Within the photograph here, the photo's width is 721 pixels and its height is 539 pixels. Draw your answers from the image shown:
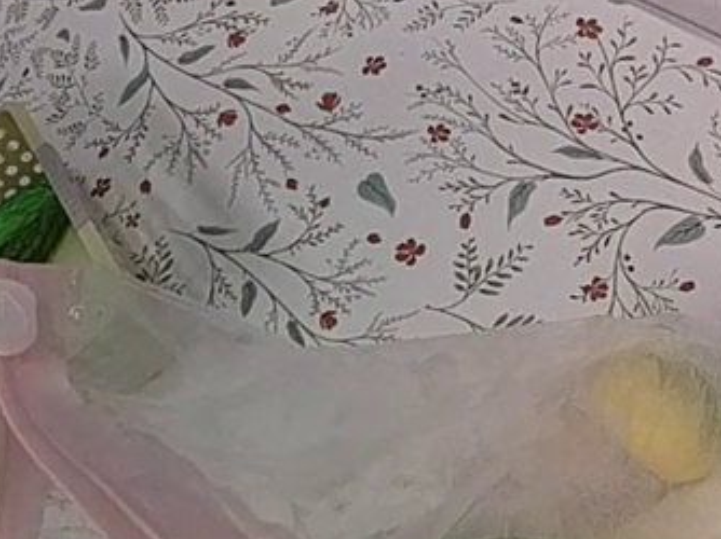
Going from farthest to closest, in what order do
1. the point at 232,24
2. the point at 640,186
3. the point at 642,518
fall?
the point at 232,24, the point at 640,186, the point at 642,518

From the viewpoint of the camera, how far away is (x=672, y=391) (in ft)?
0.984

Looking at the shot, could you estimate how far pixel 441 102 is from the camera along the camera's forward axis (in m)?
0.458

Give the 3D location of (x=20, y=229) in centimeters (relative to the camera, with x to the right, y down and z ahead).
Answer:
(-24.1, -2.9, 48.4)

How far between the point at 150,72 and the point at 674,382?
0.435 metres

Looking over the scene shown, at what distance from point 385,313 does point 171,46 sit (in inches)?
11.50

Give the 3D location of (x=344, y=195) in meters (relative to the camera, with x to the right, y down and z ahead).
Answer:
(-0.010, -0.045, 0.450)

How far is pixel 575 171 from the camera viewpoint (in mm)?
415

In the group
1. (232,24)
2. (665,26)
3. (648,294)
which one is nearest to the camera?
(648,294)

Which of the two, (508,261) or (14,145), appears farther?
(14,145)

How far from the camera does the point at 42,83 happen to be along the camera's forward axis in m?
0.579

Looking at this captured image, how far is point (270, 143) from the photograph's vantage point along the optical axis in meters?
0.481

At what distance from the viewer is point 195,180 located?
48.5 cm

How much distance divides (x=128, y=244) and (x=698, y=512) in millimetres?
381

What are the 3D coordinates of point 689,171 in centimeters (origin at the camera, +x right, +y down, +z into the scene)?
(19.1, -5.6, 39.6)

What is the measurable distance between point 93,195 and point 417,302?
25.6 centimetres

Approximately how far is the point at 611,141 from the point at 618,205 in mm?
43

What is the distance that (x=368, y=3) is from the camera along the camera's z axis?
1.675 feet

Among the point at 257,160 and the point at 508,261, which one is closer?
the point at 508,261

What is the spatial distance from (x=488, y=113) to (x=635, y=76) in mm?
97

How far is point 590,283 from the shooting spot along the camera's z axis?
1.268 ft

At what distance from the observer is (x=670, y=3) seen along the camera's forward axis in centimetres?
45.1
